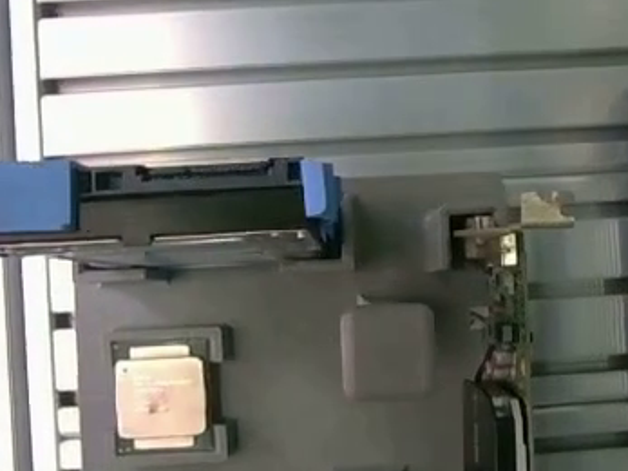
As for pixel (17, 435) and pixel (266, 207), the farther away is pixel (17, 435).
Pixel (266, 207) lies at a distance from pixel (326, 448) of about 18.0cm.
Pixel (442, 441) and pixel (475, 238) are 10.8cm apart.
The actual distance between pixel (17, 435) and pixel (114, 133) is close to 16.2cm.
